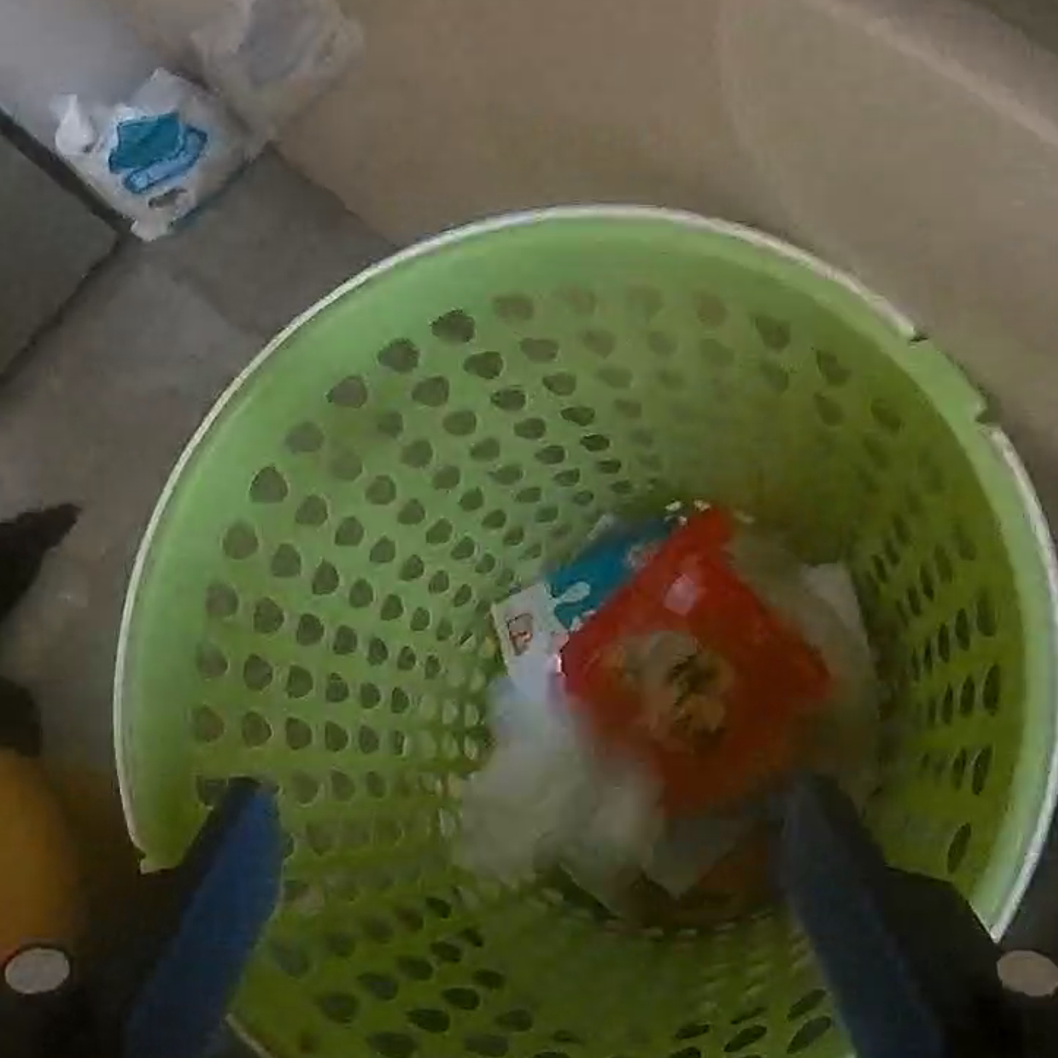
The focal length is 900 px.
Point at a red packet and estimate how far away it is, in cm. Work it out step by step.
Location: (682, 666)
Edge pixels: (631, 578), (770, 778)
Size in the image = sqrt((770 - 631)^2 + (778 - 578)^2) = 244 px
Actual size: about 10.8 cm
Distance = focal length * actual size / size in the image = 900 * 10.8 / 244 = 39.8 cm
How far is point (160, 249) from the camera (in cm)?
130.0
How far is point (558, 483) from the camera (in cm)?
39.2
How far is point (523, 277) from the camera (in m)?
0.257
